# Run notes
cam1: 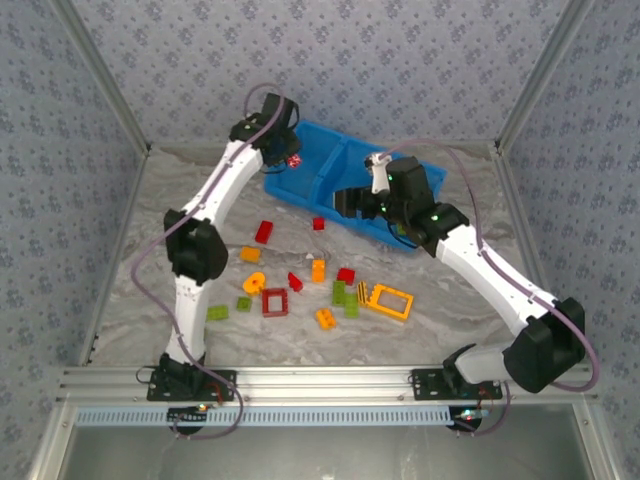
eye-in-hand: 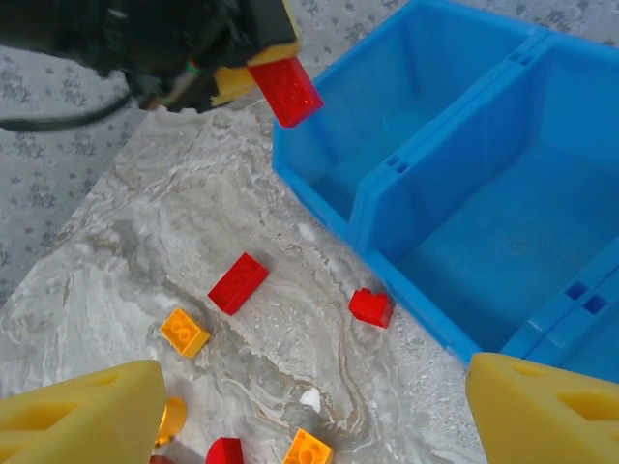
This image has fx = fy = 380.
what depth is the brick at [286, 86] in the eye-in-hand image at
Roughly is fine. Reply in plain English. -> Roughly 27 centimetres.
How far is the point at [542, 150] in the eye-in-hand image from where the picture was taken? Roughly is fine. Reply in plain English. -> Somewhere near 38 centimetres.
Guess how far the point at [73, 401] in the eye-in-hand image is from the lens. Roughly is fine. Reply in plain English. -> Close to 7 centimetres.
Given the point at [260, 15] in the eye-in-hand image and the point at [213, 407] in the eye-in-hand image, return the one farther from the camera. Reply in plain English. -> The point at [213, 407] in the eye-in-hand image lies farther out.
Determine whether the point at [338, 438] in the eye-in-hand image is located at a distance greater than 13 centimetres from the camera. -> yes
